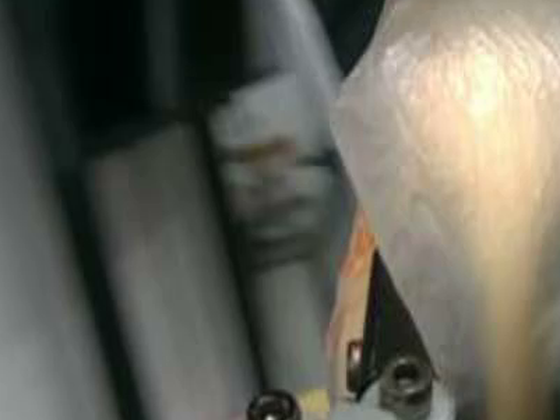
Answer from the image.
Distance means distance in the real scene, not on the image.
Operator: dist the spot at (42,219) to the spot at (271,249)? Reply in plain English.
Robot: Roughly 912 mm.
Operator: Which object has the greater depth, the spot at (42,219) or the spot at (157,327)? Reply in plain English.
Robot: The spot at (157,327) sits farther back.
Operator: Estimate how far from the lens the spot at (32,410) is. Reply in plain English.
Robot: The depth is 866 mm.
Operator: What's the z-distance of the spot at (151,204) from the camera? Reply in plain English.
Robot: 1121 mm.
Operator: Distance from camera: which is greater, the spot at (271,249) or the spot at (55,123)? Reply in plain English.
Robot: The spot at (271,249) is the farther one.
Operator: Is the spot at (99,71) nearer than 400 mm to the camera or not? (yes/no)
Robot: no
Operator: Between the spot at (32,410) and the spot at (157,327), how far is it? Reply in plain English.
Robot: Estimated: 239 mm.
